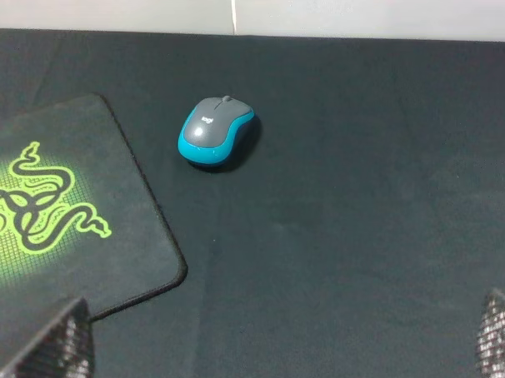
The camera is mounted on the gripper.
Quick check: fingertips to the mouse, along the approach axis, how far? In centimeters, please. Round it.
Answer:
Approximately 38 centimetres
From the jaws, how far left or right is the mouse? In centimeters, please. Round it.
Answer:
5 centimetres left
